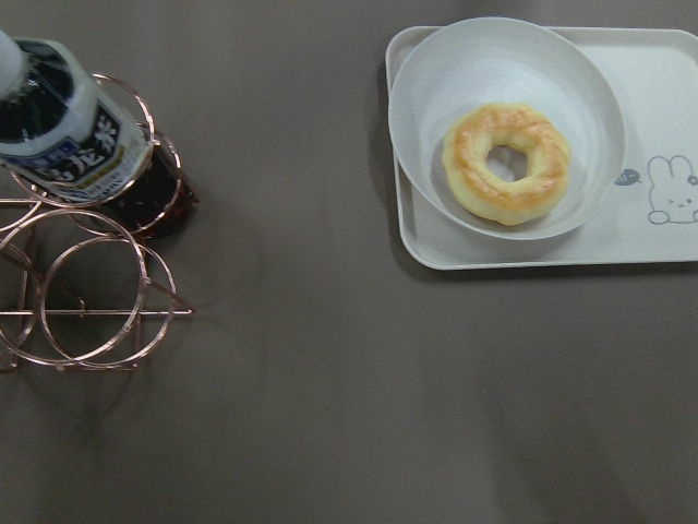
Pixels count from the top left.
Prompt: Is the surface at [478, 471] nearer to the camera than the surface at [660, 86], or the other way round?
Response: Closer: the surface at [478, 471]

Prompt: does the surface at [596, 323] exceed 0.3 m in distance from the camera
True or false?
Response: true

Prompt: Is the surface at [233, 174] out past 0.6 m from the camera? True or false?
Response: false

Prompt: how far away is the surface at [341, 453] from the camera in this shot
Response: That's 0.372 m.

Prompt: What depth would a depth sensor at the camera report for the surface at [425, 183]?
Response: The surface at [425, 183] sits about 0.414 m away.

